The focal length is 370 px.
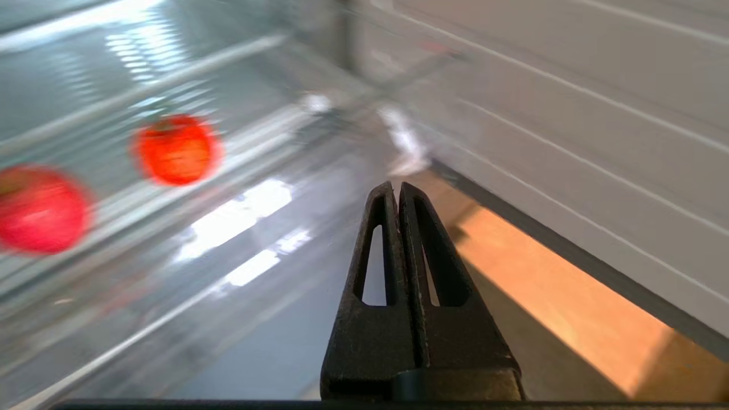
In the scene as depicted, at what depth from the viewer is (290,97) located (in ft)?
1.584

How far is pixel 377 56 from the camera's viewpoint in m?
0.364

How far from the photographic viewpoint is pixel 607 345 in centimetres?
105.2

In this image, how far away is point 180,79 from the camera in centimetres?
42.9

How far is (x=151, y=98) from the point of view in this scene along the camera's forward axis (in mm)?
420

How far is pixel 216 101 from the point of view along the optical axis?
0.448m

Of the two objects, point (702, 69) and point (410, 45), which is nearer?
point (702, 69)

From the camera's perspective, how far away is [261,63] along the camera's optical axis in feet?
1.505

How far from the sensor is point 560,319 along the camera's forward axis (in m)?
1.106

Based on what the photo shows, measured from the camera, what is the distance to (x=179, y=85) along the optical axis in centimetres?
43.0

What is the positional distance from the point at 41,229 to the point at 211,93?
22.7cm

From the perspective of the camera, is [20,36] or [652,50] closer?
[652,50]

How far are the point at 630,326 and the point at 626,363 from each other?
12.0cm

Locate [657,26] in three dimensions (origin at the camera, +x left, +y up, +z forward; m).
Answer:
(-0.162, 0.098, 0.202)

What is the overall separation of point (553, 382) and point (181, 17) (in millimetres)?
1168

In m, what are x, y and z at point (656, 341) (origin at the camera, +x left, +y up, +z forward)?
(-0.845, -0.398, 1.050)

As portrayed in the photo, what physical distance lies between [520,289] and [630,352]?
32.9 cm

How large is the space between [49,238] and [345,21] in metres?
0.330

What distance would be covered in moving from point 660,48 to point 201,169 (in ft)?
1.216

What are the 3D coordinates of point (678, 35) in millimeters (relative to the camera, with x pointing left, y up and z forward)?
(-171, 91, 199)
